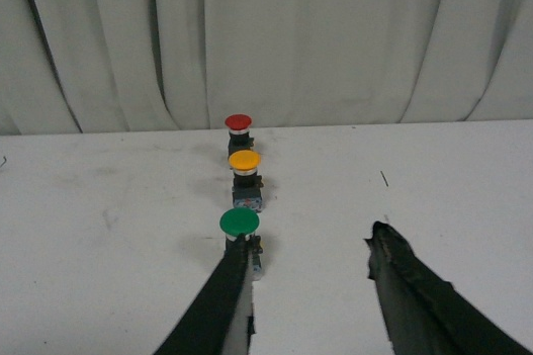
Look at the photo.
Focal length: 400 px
(1) Relative to the hand, does the yellow button at (246, 175) fall on the left or right?
Solution: Left.
(2) What forward distance along the gripper's axis separates the fingertips from the yellow button at (246, 175)? A rough figure will do. Say it as you would aloud.
Solution: Thirty-two centimetres.
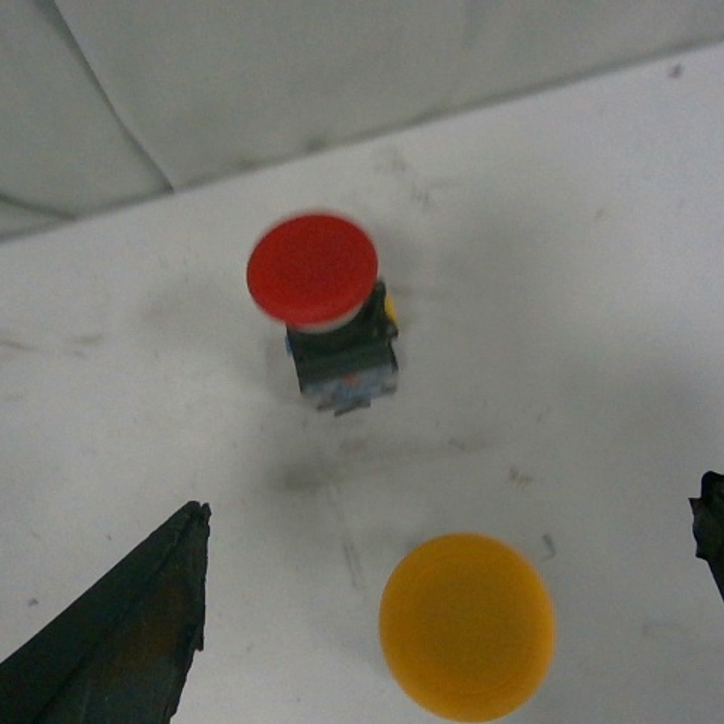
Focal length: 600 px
(3) Relative to the hand, does the red-capped button at (323, 306) fall on the left or right?
Solution: Left.
(4) What forward distance along the gripper's axis separates the fingertips from the red-capped button at (323, 306)? A rough figure will do. Say it as you would aloud.
Solution: Eight centimetres.
